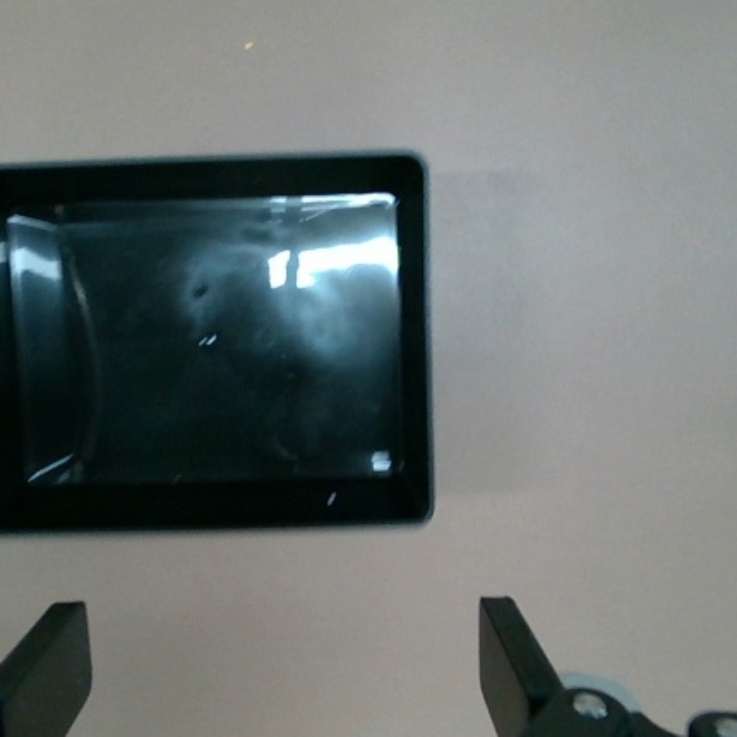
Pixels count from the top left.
- Would a 100mm advance of the TCP along its approach vector fall short of the box located at (x=179, y=167)?
- yes
- Test item: indicate whether the box located at (x=179, y=167) is located left or right of the gripper.
- left
- Should the arm shift up or down, in the image from its camera, to be aimed at the box located at (x=179, y=167)?
- up
